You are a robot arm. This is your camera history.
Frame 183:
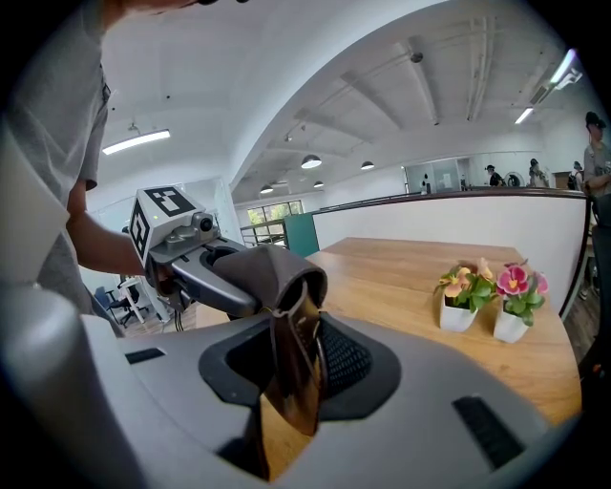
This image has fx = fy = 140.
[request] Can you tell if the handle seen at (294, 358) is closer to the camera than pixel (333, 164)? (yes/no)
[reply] yes
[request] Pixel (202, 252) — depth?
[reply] approx. 0.15 m
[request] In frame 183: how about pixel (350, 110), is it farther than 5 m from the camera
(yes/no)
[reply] no
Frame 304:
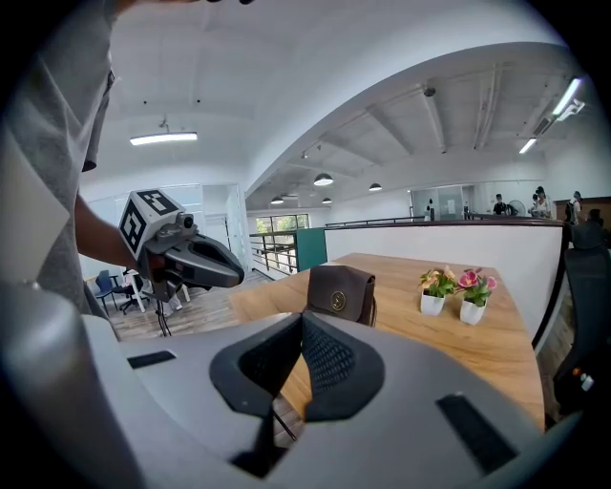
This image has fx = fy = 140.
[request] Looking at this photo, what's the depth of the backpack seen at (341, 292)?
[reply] approx. 0.29 m
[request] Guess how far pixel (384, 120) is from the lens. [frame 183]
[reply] approx. 3.41 m
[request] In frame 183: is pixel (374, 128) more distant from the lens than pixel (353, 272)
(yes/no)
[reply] yes
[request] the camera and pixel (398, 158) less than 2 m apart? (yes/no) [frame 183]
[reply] no
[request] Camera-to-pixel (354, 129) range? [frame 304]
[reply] approx. 3.26 m
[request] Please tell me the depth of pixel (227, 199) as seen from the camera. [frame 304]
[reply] approx. 3.74 m
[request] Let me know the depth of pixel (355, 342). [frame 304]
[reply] approx. 0.06 m
